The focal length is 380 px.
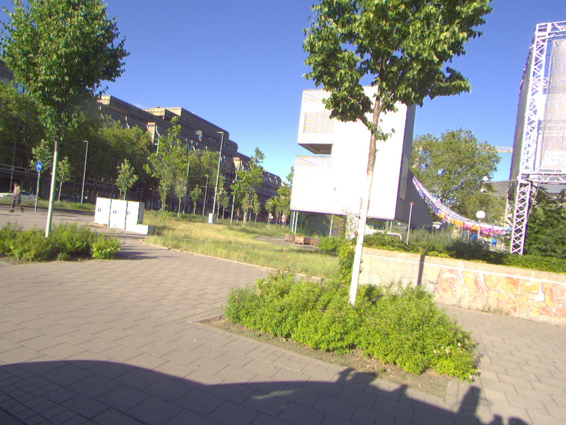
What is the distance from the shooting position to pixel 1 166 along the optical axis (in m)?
61.3

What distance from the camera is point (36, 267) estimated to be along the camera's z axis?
6.67 metres

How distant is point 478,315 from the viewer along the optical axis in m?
7.54

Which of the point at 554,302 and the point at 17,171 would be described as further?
the point at 17,171

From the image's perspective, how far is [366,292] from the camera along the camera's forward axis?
236 inches

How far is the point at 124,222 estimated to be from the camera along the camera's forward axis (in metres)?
18.6

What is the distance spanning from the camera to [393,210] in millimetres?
32174

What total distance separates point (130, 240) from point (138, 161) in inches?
2700

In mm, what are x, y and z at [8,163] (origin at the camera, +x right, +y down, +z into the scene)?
(-47213, -8179, 62502)

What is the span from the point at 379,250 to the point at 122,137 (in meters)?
70.1

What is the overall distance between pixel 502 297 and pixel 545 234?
8626mm

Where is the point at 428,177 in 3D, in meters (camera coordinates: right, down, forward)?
(28.40, -6.59, 77.77)

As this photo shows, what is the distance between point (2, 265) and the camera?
6.48 meters

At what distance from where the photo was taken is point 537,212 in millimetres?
14781

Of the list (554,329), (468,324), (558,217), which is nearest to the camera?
(468,324)

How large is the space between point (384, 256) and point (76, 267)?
259 inches

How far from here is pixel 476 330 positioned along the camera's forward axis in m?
6.22

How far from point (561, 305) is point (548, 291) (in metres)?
0.31

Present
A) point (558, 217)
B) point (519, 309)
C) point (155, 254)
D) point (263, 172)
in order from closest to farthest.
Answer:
point (519, 309) < point (155, 254) < point (558, 217) < point (263, 172)

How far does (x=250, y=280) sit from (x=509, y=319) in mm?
4997

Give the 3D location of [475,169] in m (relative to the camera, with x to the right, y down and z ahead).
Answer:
(31.54, -6.68, 65.65)

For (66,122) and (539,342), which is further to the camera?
(66,122)

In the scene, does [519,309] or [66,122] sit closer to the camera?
[519,309]
